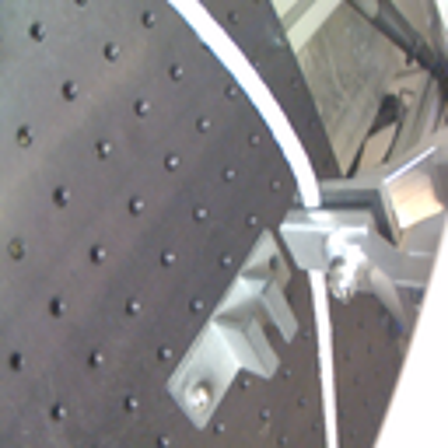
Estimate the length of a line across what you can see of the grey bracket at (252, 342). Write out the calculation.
Real span ≈ 3.8 cm
Opposite edges: (210, 315), (278, 359)
Span in the image = √((278 − 210)² + (359 − 315)²) = 81 px
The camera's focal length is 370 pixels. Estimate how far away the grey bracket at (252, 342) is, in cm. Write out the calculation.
Distance from the camera = focal length × real span / span in the image = 370 × 3.8 / 81 = 17.4 cm
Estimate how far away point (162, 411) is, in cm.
17.3
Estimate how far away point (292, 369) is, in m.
0.227
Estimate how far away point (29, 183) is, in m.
0.138
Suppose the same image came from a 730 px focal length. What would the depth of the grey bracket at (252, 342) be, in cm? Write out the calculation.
Distance from the camera = focal length × real span / span in the image = 730 × 3.8 / 81 = 34.2 cm
